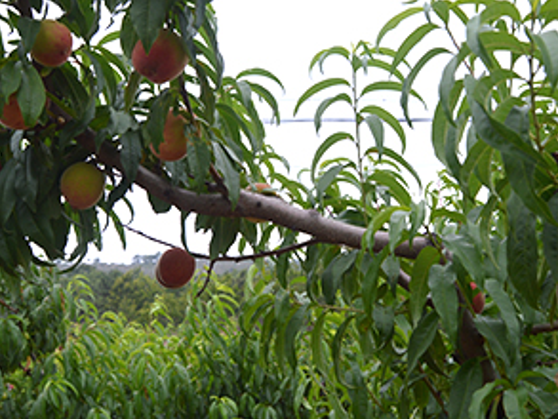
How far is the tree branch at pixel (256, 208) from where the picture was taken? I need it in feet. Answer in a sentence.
The camera is separated from the tree branch at pixel (256, 208) by 4.2 ft.
